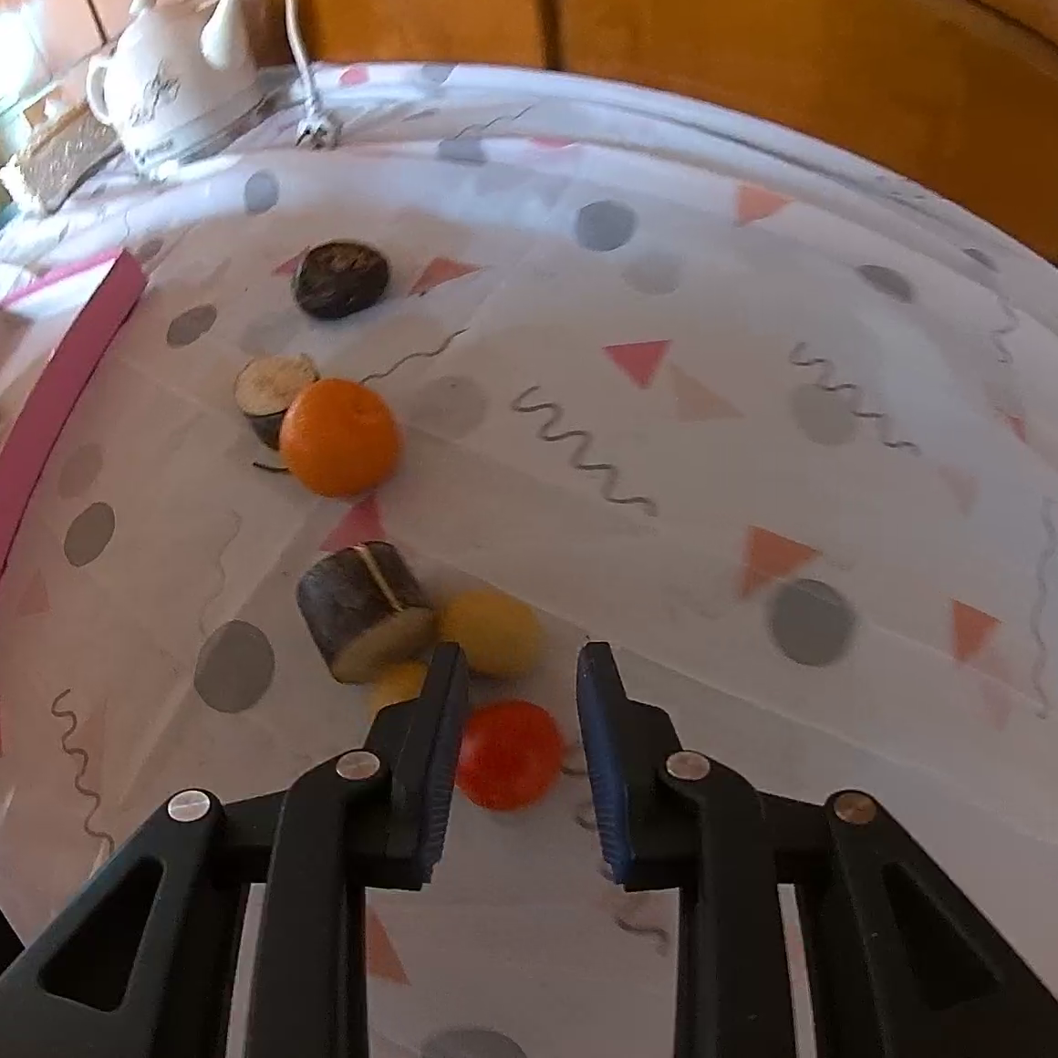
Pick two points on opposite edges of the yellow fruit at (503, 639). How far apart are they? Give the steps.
Physical size ≈ 2.9 cm
Edges: (444, 609), (538, 657)
Apparent size = √((538 − 444)² + (657 − 609)²) = 106 px
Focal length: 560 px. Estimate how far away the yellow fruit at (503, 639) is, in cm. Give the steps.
Depth = focal length × physical size / apparent size = 560 × 2.9 / 106 = 15.3 cm
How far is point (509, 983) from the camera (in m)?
0.112
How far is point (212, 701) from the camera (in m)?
0.155
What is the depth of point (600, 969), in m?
0.113
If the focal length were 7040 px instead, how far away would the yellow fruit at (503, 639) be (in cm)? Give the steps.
Depth = focal length × physical size / apparent size = 7040 × 2.9 / 106 = 192.6 cm
